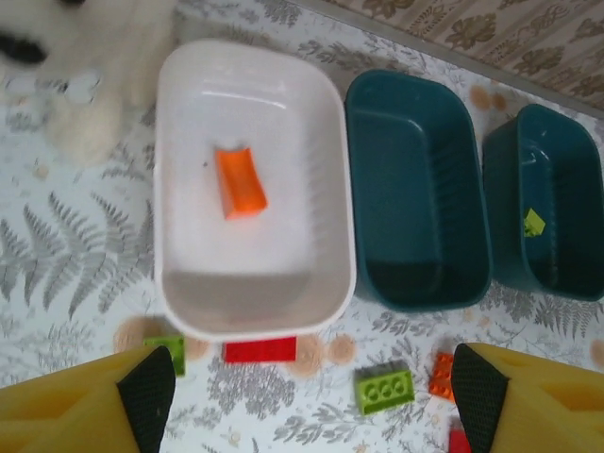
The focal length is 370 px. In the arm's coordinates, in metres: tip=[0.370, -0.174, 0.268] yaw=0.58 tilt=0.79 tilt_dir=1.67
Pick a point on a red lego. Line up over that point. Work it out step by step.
Red lego: pixel (279, 349)
Where the gripper would land: (199, 333)
Gap right in the image ≈ 0.077 m
Gap up in the image ≈ -0.018 m
Image right, in the arm's axes = (cos(yaw), sin(yaw)) = (cos(0.58), sin(0.58)) = (0.836, 0.548)
Image up, in the arm's axes = (-sin(yaw), cos(yaw)) = (-0.548, 0.836)
Move = gap right · image right + gap up · image up = 0.077 · (0.836, 0.548) + (-0.018) · (-0.548, 0.836) = (0.074, 0.027) m
Target = tip + move = (0.370, -0.174) + (0.074, 0.027) = (0.444, -0.147) m
Distance to move = √(0.074² + 0.027²) = 0.079 m
Lined up to begin with (within 0.02 m)? 0.079 ≥ 0.02, so no
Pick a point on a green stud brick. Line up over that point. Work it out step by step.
Green stud brick: pixel (389, 391)
Where the gripper would land: (199, 333)
Gap right in the image ≈ 0.199 m
Gap up in the image ≈ -0.066 m
Image right, in the arm's axes = (cos(yaw), sin(yaw)) = (cos(0.58), sin(0.58)) = (0.836, 0.548)
Image up, in the arm's axes = (-sin(yaw), cos(yaw)) = (-0.548, 0.836)
Move = gap right · image right + gap up · image up = 0.199 · (0.836, 0.548) + (-0.066) · (-0.548, 0.836) = (0.203, 0.054) m
Target = tip + move = (0.370, -0.174) + (0.203, 0.054) = (0.573, -0.120) m
Distance to move = √(0.203² + 0.054²) = 0.210 m
Lined up to begin with (within 0.02 m)? 0.210 ≥ 0.02, so no
